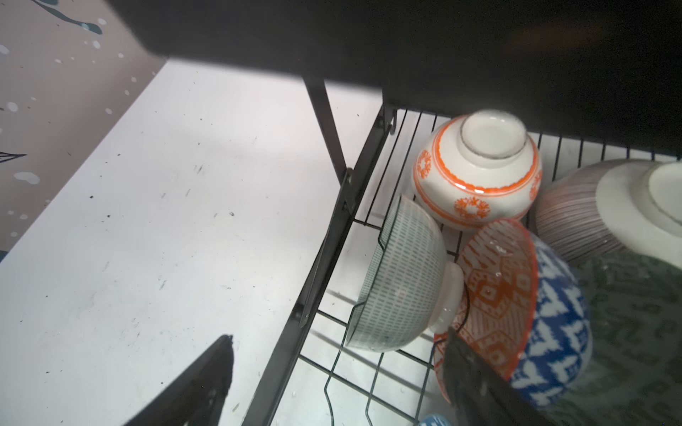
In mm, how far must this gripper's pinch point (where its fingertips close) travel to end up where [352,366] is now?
148

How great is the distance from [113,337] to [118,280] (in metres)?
0.063

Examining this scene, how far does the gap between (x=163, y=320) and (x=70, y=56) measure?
467mm

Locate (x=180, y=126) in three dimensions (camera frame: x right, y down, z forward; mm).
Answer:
(-267, -130, 399)

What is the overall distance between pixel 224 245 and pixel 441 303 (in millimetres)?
250

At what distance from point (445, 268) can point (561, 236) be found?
0.362 feet

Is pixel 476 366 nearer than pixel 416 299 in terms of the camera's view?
Yes

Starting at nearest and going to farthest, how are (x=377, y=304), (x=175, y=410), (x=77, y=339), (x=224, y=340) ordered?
1. (x=175, y=410)
2. (x=224, y=340)
3. (x=377, y=304)
4. (x=77, y=339)

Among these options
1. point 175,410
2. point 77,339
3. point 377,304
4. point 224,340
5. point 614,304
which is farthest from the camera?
point 77,339

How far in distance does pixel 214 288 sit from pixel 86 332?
162mm

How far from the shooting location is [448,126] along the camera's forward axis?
0.220 metres

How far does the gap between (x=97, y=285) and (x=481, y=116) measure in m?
0.465

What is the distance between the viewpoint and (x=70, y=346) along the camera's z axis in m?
0.276

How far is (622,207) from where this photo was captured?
16.2 centimetres

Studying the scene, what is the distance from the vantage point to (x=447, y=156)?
203 mm

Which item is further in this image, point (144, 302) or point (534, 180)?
point (144, 302)

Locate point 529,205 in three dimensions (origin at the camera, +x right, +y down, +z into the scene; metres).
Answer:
(0.160, -0.003, 0.202)

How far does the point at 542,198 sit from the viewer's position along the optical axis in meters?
0.211

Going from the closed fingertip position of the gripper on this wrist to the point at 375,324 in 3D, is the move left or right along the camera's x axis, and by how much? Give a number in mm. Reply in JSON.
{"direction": "right", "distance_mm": 21}

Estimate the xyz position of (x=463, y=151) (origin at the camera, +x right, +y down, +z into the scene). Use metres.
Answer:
(0.099, -0.044, 0.192)

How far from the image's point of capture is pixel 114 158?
1.302 ft

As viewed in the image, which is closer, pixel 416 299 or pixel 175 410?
pixel 175 410

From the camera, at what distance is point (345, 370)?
0.216 m

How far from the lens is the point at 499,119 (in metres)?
0.192

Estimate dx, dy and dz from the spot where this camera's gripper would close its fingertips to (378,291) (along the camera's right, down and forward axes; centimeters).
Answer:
(2.2, -0.8, 3.8)

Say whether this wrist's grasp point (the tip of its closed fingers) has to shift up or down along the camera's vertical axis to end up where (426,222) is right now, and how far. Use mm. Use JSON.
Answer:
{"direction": "up", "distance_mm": 43}

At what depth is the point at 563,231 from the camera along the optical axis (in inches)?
7.33
